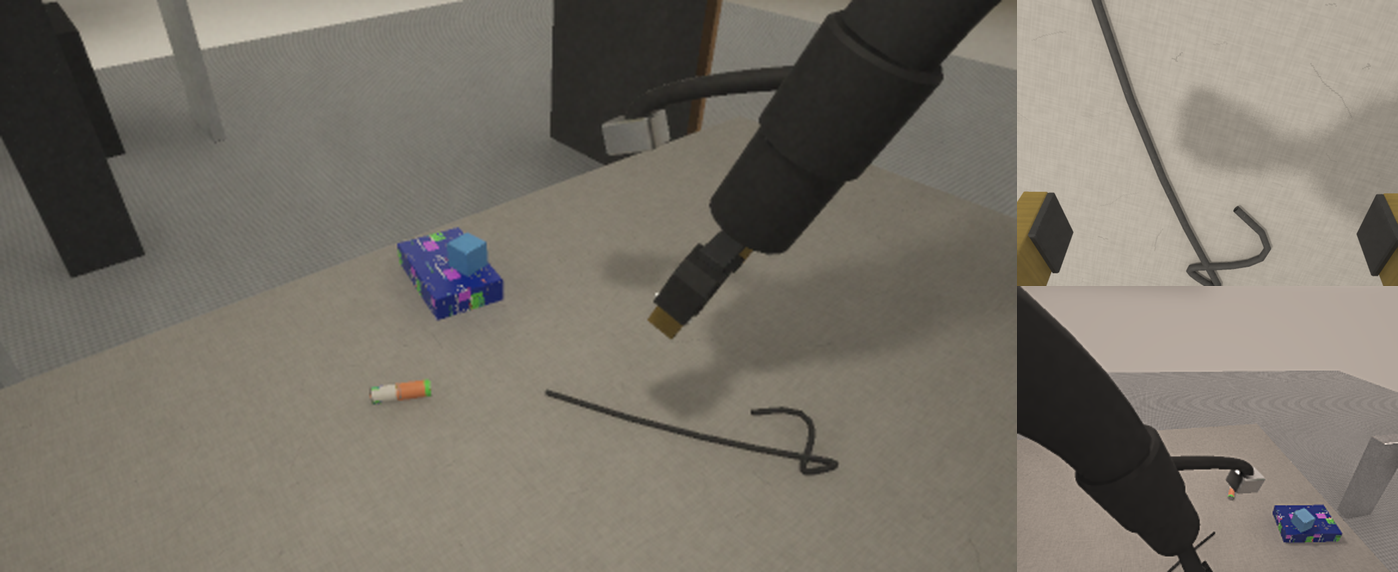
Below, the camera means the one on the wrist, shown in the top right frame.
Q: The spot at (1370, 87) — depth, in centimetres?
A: 19.5 cm.
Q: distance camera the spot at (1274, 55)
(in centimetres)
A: 19.2 cm.
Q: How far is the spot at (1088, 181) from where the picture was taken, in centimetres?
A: 23.0 cm.
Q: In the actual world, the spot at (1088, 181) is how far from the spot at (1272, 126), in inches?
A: 5.0 in.
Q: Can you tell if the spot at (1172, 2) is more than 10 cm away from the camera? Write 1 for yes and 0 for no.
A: 1
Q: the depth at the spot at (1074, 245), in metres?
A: 0.251 m.
